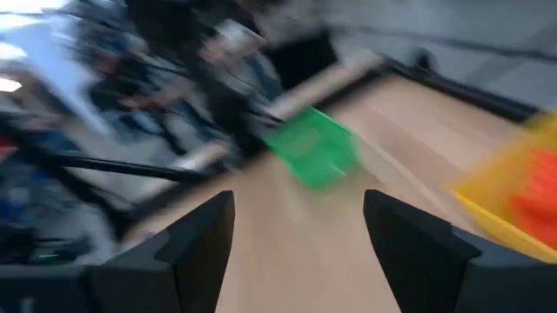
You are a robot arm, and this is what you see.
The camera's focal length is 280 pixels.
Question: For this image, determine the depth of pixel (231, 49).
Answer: About 178.3 centimeters from the camera.

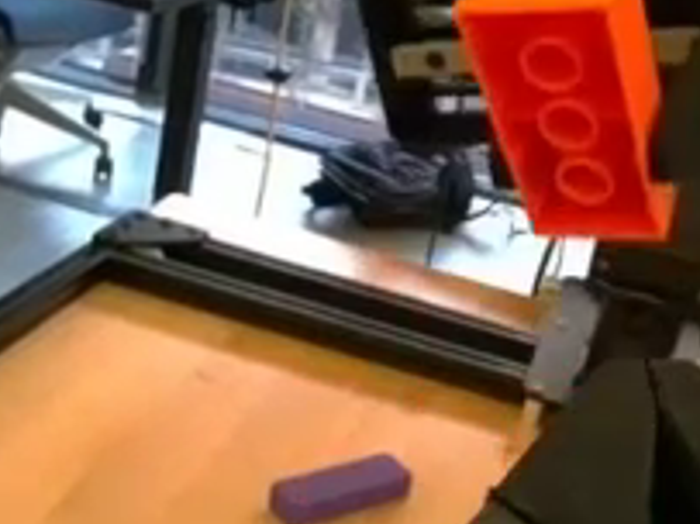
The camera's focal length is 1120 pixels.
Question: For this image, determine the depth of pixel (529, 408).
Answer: About 75.6 centimeters from the camera.

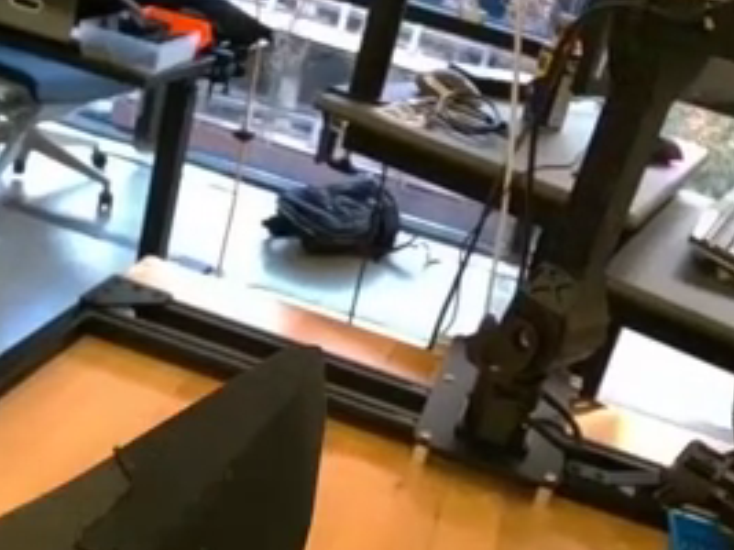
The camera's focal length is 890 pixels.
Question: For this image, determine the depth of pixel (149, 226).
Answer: About 256.8 centimeters from the camera.

